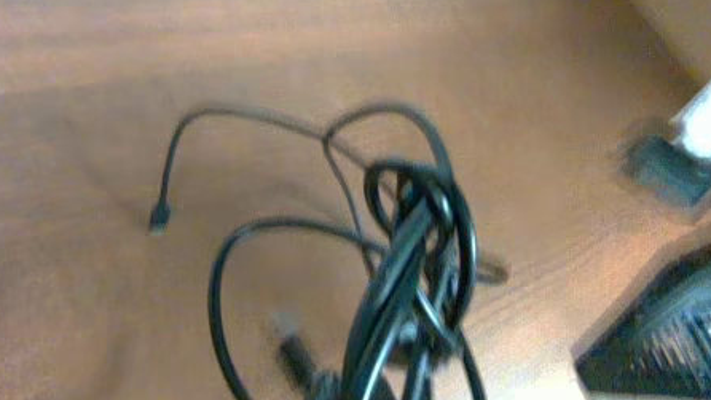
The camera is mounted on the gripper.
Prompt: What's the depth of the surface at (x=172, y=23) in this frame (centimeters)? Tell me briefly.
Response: It's about 40.0 centimetres away.

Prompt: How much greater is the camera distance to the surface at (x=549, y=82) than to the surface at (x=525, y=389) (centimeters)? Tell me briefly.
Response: About 23.3 centimetres.

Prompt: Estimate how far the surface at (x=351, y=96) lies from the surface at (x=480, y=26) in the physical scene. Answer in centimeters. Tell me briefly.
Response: Around 24.2 centimetres, point to point.

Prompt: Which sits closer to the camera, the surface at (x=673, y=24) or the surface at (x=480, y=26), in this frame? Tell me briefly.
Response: The surface at (x=480, y=26) is in front.

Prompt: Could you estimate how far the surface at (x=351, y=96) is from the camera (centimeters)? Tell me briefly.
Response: Depth: 45.0 centimetres.

